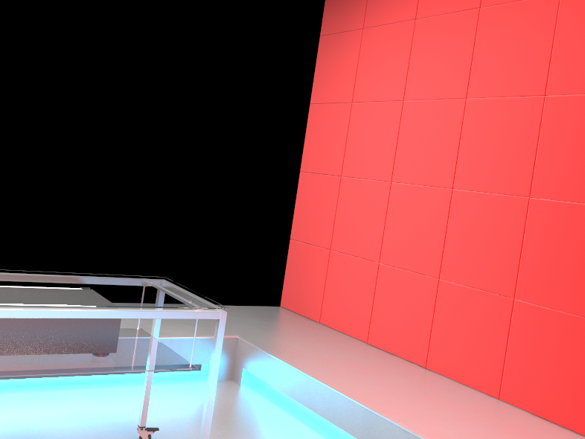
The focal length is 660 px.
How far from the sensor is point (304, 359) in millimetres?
3481

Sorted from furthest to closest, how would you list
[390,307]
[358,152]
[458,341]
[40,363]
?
[358,152], [390,307], [458,341], [40,363]

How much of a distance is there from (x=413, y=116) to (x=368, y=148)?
1.38 ft

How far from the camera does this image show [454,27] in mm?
3687

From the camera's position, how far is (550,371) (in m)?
3.01

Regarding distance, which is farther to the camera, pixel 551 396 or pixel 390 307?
pixel 390 307

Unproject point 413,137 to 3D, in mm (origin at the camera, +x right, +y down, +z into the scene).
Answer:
(718, -488, 3881)

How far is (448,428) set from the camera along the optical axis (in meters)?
2.71

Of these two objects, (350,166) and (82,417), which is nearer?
(82,417)

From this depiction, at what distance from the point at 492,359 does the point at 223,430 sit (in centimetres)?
135

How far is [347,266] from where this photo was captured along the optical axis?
4279 millimetres

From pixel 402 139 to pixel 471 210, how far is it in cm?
71

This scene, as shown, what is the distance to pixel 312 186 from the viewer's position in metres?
4.68

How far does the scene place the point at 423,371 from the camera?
11.7 feet

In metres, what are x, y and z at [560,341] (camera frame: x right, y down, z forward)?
(1.22, 0.55, 2.98)

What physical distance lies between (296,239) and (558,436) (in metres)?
2.39

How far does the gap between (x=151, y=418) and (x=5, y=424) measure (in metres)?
0.61

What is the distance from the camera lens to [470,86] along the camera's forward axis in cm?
355

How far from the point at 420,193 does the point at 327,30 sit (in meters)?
1.60

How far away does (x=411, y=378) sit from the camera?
11.1ft

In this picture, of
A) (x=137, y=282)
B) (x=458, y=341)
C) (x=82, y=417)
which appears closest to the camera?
(x=137, y=282)

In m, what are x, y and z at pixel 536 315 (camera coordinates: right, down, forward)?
(1.15, 0.45, 3.09)

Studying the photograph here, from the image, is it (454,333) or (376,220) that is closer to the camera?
(454,333)
